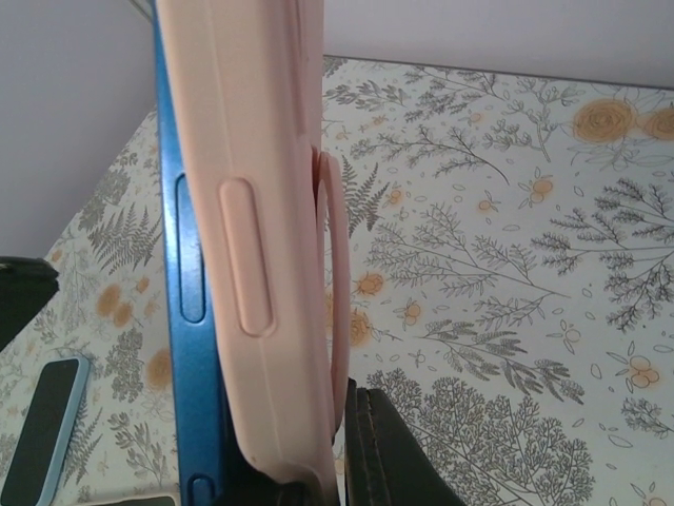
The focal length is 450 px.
Which one is farther, camera-wise: the pink phone case @ (258, 211) or the light-blue case @ (47, 427)?
The light-blue case.

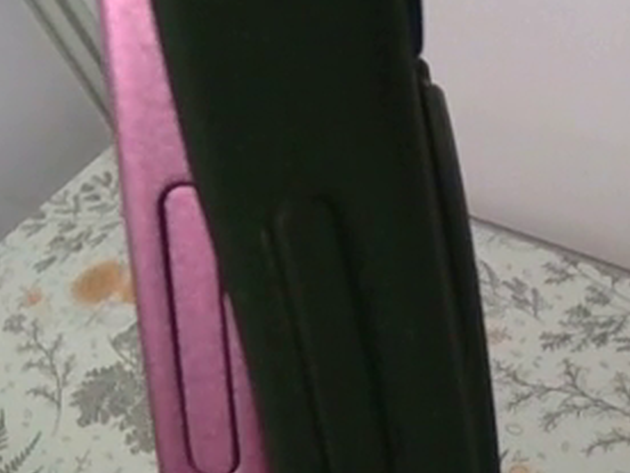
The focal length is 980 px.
Which one is farther, camera-wise: the case @ (316, 42) or point (35, 371)?
Point (35, 371).

